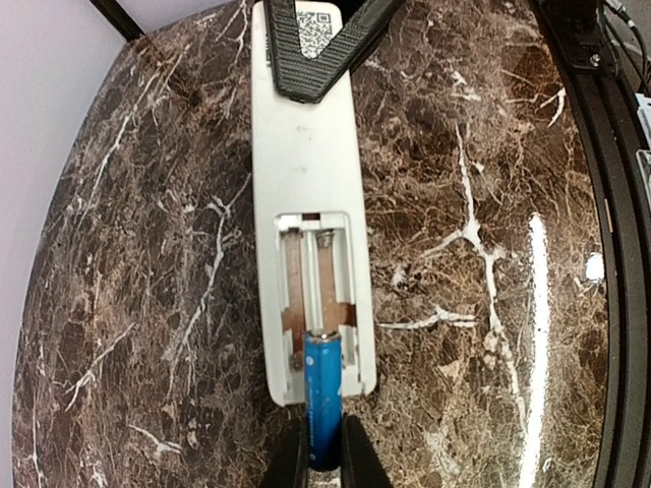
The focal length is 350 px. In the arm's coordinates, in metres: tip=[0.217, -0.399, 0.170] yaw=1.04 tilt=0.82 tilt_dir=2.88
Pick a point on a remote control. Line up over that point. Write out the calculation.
Remote control: at (305, 153)
Going straight down, the gripper lands at: (325, 430)
Gap right in the picture ≈ -0.001 m
Gap up in the picture ≈ 0.084 m
Picture right, in the arm's axes = (cos(yaw), sin(yaw)) = (cos(1.04), sin(1.04)) = (0.506, 0.862)
Picture up, in the arm's axes = (-sin(yaw), cos(yaw)) = (-0.862, 0.506)
Move = gap right × picture right + gap up × picture up = -0.001 × (0.506, 0.862) + 0.084 × (-0.862, 0.506) = (-0.073, 0.042) m
Goal = tip + move = (0.217, -0.399) + (-0.073, 0.042) = (0.144, -0.357) m
Length of the move = √((-0.073)² + 0.042²) = 0.084 m
Lined up before the move (within 0.02 m)? 0.084 ≥ 0.02, so no
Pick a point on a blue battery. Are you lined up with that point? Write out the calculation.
Blue battery: at (323, 391)
Going straight down, the gripper lands at: (325, 430)
Gap right in the picture ≈ 0.003 m
Gap up in the picture ≈ 0.012 m
Picture right, in the arm's axes = (cos(yaw), sin(yaw)) = (cos(1.04), sin(1.04)) = (0.506, 0.862)
Picture up, in the arm's axes = (-sin(yaw), cos(yaw)) = (-0.862, 0.506)
Move = gap right × picture right + gap up × picture up = 0.003 × (0.506, 0.862) + 0.012 × (-0.862, 0.506) = (-0.009, 0.009) m
Goal = tip + move = (0.217, -0.399) + (-0.009, 0.009) = (0.208, -0.390) m
Length of the move = √((-0.009)² + 0.009²) = 0.013 m
Lined up (within 0.02 m)? 0.013 < 0.02, so yes
